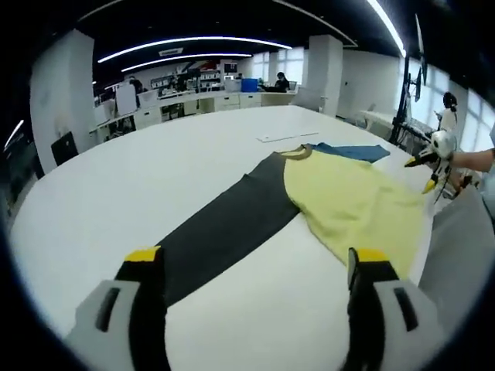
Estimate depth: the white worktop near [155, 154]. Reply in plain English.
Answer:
It's 47.1 cm away.
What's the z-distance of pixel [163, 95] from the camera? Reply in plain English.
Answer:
Depth: 414.6 cm.
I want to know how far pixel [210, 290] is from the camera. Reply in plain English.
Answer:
The camera is 17.6 cm from pixel [210, 290].
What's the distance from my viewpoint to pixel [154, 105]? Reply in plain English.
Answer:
Close to 167.1 cm.
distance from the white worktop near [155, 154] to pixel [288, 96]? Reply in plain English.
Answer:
Just about 287.7 cm.
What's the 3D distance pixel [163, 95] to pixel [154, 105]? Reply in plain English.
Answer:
That's roughly 348.1 cm.
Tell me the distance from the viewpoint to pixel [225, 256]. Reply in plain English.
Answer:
Depth: 21.2 cm.
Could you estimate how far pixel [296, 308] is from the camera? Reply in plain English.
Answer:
I'd say 15.6 cm.
